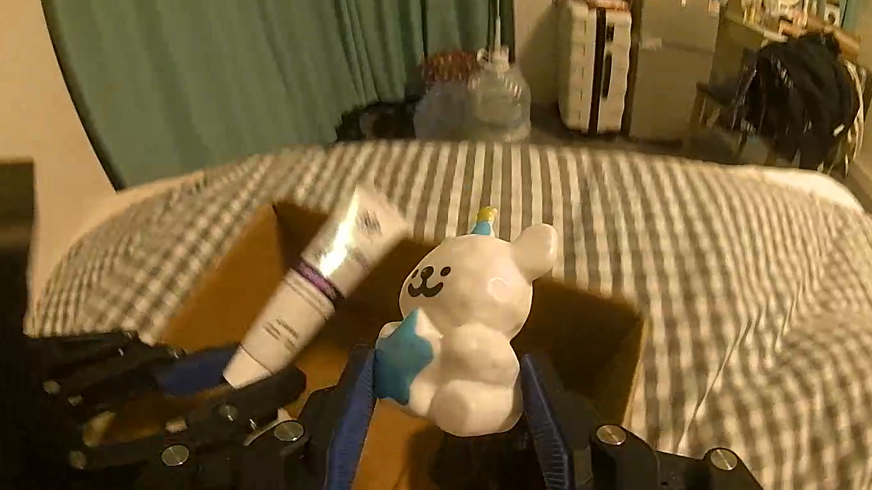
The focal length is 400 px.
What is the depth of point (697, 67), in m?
1.345
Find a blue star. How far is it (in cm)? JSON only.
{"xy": [403, 352], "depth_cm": 9.7}
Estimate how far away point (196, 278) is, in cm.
27.2
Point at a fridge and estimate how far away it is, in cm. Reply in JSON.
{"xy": [676, 18], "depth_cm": 122.5}
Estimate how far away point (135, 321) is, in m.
0.221
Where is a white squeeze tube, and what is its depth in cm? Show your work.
Pixel: (367, 226)
Opposite edges: (286, 272), (332, 313)
Apparent size = √((332 − 286)² + (313 − 272)²) = 62 px
Actual size ≈ 2.7 cm
Distance = focal length × actual size ÷ apparent size = 400 × 2.7 ÷ 62 = 17.4 cm
